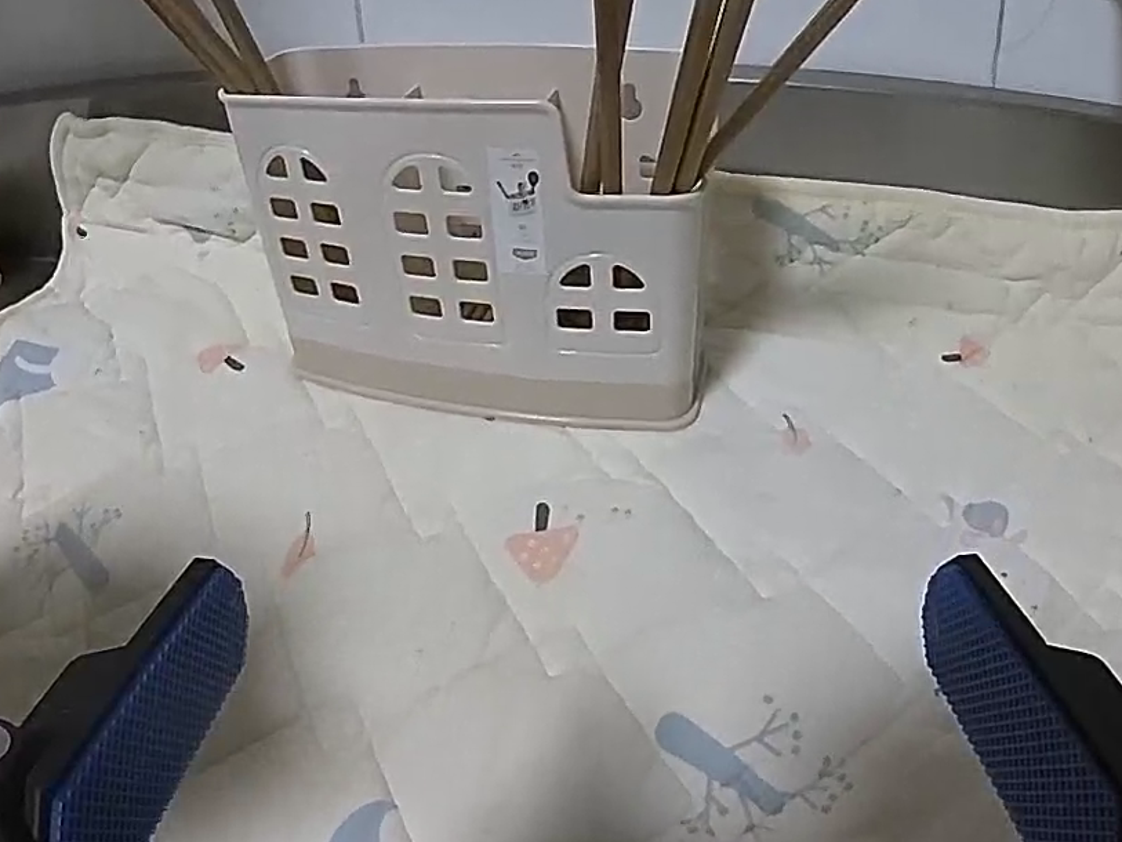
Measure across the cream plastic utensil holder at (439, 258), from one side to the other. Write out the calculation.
Physical span ≈ 15.4 cm
Opposite edges: (463, 49), (463, 410)
Apparent span = 410 − 49 = 361 px
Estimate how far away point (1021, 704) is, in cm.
8.0
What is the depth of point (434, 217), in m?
0.313
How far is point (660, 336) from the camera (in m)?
0.329
